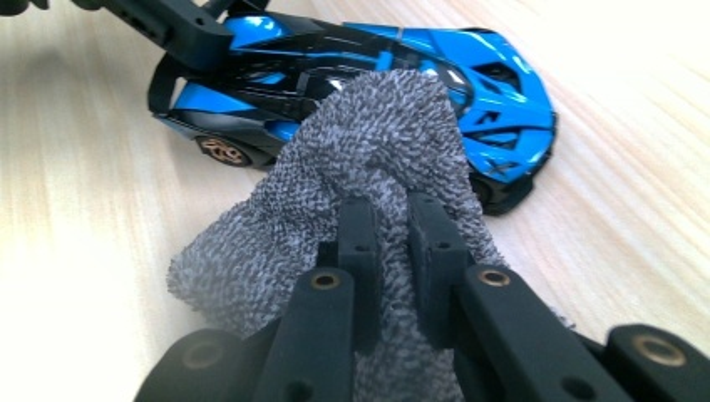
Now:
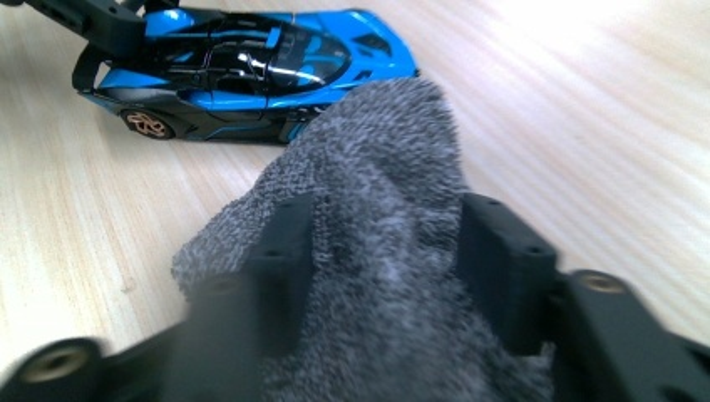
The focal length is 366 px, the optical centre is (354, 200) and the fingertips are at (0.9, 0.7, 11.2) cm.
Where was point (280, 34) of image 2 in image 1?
[391, 59]
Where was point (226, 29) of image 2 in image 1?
[326, 48]
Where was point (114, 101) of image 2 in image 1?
[190, 126]
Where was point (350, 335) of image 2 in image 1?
out of view
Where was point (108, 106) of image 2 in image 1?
[182, 131]
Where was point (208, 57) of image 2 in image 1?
[303, 83]
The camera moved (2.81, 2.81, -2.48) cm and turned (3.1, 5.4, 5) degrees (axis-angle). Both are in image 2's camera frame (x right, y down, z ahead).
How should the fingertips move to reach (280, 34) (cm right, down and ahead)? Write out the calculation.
In image 1: (391, 59)
Lens distortion: small
With the camera's turn undone = (391, 59) rotated by (-3.1, -5.4, -5) degrees = (345, 81)
Parallax in x = 345 - 280 = 65 px
Pixels from centre = 345 - 354 = -9 px
Depth = (focal length * move right - pixels from centre * move ahead) / parallax = (366 * 2.81 - (-9) * (-2.48)) / 65 = (1028.46 - 22.32) / 65 = 1006.14 / 65 = 15.5 cm
Right of the camera = (x - centre x) * depth / focal length = (280 - 354) * 15.5 / 366 = -3.1 cm
Down from the camera = (y - centre y) * depth / focal length = (34 - 200) * 15.5 / 366 = -7.0 cm
From the fingertips = (right, down, depth) - fingertips = (-3.1, -7.0, 15.5) - (0.9, 0.7, 11.2) = (-4.0, -7.7, 4.3) cm
Between the fingers? no
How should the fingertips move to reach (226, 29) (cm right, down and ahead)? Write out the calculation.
In image 1: (326, 48)
Lens distortion: small
With the camera's turn undone = (326, 48) rotated by (-3.1, -5.4, -5) degrees = (280, 73)
Parallax in x = 280 - 226 = 54 px
Pixels from centre = 280 - 354 = -74 px
Depth = (focal length * move right - pixels from centre * move ahead) / parallax = (366 * 2.81 - (-74) * (-2.48)) / 54 = (1028.46 - 183.52) / 54 = 844.94 / 54 = 15.6 cm
Right of the camera = (x - centre x) * depth / focal length = (226 - 354) * 15.6 / 366 = -5.5 cm
Down from the camera = (y - centre y) * depth / focal length = (29 - 200) * 15.6 / 366 = -7.3 cm
From the fingertips = (right, down, depth) - fingertips = (-5.5, -7.3, 15.6) - (0.9, 0.7, 11.2) = (-6.4, -8.0, 4.4) cm
Between the fingers? no
